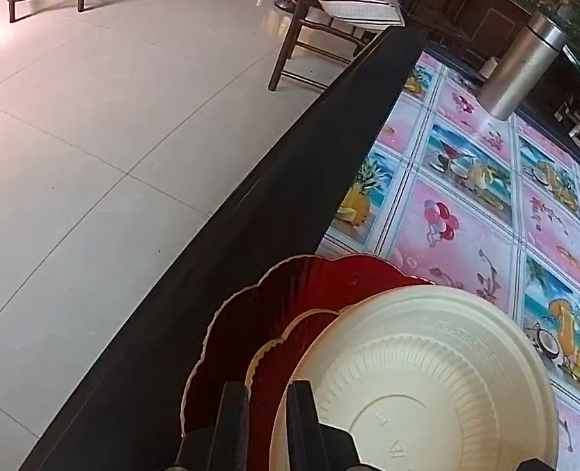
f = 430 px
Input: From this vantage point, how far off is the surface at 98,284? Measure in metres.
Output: About 1.052 m.
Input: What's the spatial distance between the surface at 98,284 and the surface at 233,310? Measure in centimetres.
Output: About 97.8 cm.
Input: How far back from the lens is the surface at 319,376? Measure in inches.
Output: About 6.7 in.
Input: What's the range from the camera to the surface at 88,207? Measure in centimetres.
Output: About 118.5 cm.
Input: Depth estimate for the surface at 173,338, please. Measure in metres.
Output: About 0.230 m.
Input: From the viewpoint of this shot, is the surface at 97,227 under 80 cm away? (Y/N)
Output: N.
